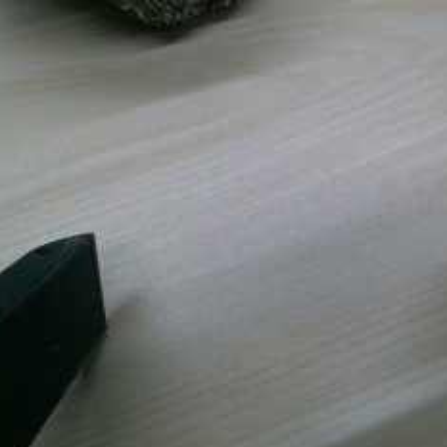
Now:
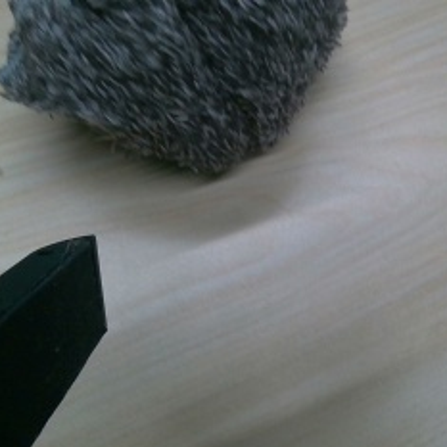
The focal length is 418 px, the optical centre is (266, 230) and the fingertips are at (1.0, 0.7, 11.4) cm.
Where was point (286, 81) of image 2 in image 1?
out of view
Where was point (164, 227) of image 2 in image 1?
[107, 87]
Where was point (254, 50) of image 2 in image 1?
out of view
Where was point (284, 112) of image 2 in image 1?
out of view
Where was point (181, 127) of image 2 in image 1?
out of view
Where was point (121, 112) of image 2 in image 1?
out of view
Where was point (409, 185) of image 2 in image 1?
[395, 48]
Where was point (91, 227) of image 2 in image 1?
[25, 87]
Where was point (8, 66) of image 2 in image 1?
out of view
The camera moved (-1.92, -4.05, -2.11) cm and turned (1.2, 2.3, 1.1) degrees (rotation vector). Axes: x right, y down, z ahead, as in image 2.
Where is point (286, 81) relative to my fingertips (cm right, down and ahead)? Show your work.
In image 1: out of view, so can't triangulate
Depth ≈ 13.4 cm
Right of the camera = (x - centre x) × depth / focal length = (286 - 266) × 13.4 / 418 = 0.6 cm
Down from the camera = (y - centre y) × depth / focal length = (81 - 230) × 13.4 / 418 = -4.8 cm
From the fingertips = (right, down, depth) - fingertips = (0.6, -4.8, 13.4) - (1.0, 0.7, 11.4) = (-0.4, -5.5, 2.0) cm
Between the fingers? no
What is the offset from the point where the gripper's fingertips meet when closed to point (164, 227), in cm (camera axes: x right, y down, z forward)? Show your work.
In image 1: (107, 87)
Lens distortion: small
With the camera's turn undone = (107, 87) rotated by (-1.2, -2.3, -1.1) degrees = (86, 98)
Shift in y = 98 - 227 = -129 px
Pixels from centre = 98 - 230 = -132 px
Depth = (focal length × move down - pixels from centre × move ahead) / shift = (418 × (-4.05) - (-132) × (-2.11)) / (-129) = (-1692.9 - 278.52) / (-129) = -1971.42 / (-129) = 15.3 cm
Right of the camera = (x - centre x) × depth / focal length = (164 - 266) × 15.3 / 418 = -3.7 cm
Down from the camera = (y - centre y) × depth / focal length = (227 - 230) × 15.3 / 418 = -0.1 cm
From the fingertips = (right, down, depth) - fingertips = (-3.7, -0.1, 15.3) - (1.0, 0.7, 11.4) = (-4.7, -0.8, 3.9) cm
Between the fingers? no
